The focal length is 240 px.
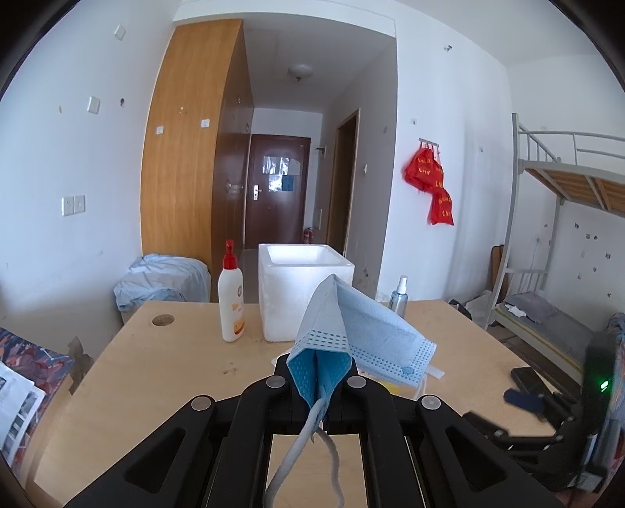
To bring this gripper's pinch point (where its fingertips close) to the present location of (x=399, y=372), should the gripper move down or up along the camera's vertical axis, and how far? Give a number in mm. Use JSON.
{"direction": "down", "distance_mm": 32}

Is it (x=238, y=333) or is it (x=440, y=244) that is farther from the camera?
(x=440, y=244)

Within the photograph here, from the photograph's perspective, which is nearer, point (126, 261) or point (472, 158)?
point (126, 261)

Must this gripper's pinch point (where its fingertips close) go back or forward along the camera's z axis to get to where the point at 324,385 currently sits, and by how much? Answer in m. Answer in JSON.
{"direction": "back", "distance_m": 0.051}

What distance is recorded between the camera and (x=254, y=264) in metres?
3.356

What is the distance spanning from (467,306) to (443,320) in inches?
64.00

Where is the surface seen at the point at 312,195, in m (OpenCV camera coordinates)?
(-0.026, -1.338, 4.054)

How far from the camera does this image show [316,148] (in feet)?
12.296

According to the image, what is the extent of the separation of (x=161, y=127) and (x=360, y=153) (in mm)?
1803

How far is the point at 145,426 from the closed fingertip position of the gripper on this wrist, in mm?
301

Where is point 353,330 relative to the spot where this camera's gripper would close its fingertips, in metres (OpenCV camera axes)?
(0.024, 0.000, 0.010)

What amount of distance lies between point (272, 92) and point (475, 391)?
377.8 centimetres

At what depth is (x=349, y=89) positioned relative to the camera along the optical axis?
7.517ft

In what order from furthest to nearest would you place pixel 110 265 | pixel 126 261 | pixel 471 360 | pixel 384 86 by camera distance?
pixel 384 86 → pixel 126 261 → pixel 110 265 → pixel 471 360

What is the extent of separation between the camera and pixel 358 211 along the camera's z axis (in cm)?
221.6

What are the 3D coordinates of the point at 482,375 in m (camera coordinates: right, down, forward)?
(0.345, 0.211, 0.369)

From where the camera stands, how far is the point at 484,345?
1.545ft

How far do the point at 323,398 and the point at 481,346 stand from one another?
0.589 meters

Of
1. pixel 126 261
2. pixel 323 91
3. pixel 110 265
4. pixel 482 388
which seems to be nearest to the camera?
pixel 482 388

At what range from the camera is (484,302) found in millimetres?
1887

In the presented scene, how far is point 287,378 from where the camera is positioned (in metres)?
0.083

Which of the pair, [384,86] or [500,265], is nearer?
[500,265]

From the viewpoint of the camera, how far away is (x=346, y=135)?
2706mm

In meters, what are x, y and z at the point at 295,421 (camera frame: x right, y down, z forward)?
(-0.006, 0.048, 0.067)

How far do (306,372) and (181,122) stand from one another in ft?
6.102

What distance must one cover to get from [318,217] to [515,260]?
114.01 inches

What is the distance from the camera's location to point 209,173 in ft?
4.748
